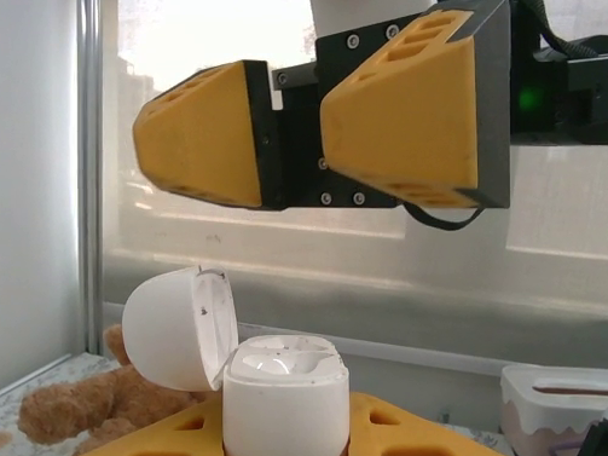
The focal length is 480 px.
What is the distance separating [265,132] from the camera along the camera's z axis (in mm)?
202

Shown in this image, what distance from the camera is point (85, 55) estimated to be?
791 millimetres

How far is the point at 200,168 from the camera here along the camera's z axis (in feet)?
0.556

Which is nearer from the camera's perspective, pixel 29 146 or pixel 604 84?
pixel 604 84

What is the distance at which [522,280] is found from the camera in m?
0.764

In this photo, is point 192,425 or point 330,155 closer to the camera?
point 192,425

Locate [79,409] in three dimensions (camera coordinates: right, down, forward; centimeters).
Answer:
(-24.3, 19.6, 49.2)

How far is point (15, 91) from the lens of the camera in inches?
27.56

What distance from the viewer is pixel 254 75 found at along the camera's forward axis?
19.3cm

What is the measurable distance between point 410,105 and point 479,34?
0.023 metres

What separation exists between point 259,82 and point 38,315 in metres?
0.765

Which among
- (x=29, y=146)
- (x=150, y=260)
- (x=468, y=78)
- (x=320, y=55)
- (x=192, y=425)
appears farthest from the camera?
(x=150, y=260)

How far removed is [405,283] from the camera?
31.53 inches

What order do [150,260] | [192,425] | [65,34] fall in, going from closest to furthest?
[192,425], [65,34], [150,260]

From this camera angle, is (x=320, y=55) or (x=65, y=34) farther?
(x=65, y=34)

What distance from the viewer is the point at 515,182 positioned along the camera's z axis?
0.749 metres

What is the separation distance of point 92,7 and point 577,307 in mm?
918

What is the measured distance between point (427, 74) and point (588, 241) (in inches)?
29.68

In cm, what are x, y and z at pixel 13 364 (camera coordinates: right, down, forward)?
(-47.7, 22.4, 74.3)

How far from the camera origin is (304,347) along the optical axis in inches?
3.10

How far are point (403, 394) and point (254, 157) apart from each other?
28.48 inches

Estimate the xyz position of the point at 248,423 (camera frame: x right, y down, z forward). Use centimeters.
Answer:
(-0.8, 2.8, 6.8)

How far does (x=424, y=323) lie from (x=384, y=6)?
2.247 feet
